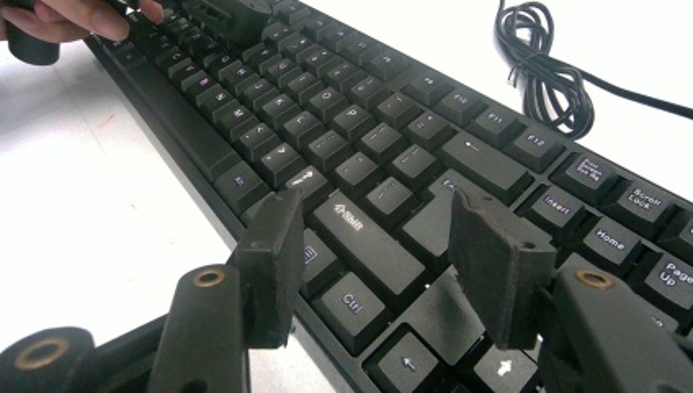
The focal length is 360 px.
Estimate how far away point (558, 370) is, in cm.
6.4
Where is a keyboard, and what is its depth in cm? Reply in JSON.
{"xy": [311, 112], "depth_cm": 17.4}
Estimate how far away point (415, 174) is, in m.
0.140
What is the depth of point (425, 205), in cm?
13.5
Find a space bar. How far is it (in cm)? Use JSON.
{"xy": [213, 154], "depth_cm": 16.2}
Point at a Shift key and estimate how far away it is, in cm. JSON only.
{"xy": [386, 266], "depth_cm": 12.1}
